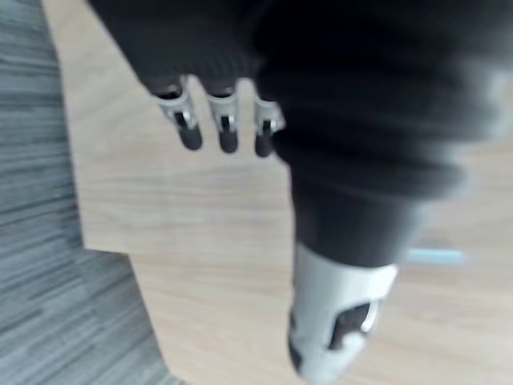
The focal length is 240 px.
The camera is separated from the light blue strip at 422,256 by 280 millimeters.
